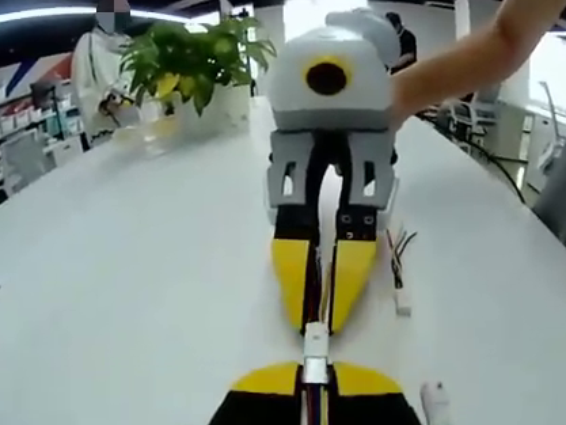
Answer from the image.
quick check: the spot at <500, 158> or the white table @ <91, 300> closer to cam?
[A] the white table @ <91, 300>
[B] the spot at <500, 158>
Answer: [A]
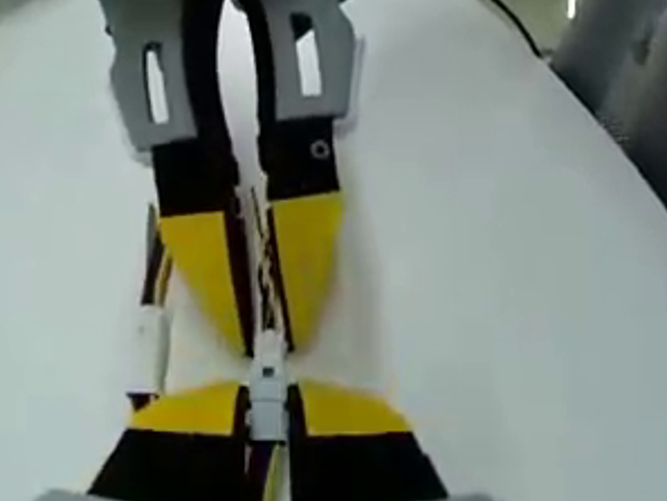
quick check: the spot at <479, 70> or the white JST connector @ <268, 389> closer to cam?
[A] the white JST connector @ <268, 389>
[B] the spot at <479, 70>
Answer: [A]
